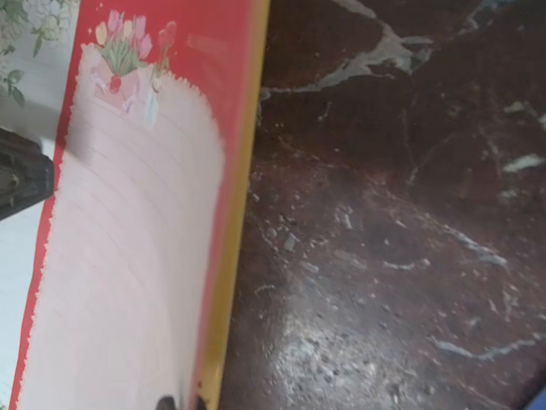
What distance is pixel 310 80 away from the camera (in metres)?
0.169

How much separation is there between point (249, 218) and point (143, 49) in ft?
0.267

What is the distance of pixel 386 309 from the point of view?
0.181m

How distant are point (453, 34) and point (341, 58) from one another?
0.119ft

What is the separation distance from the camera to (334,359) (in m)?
0.188

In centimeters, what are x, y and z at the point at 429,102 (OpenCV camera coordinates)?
(5.3, -3.5, 16.4)

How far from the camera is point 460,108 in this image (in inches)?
6.43

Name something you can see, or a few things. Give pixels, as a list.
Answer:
- red sheet [126,262]

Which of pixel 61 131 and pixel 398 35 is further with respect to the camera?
pixel 61 131

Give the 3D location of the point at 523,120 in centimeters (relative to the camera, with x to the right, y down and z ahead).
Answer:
(8.0, -2.7, 16.1)

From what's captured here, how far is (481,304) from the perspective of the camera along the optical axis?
0.175 m

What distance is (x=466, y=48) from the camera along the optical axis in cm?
16.0

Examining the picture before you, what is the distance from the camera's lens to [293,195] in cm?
17.8

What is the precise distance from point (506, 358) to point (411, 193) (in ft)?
0.209

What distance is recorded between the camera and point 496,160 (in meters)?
0.165

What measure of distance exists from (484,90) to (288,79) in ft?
0.216
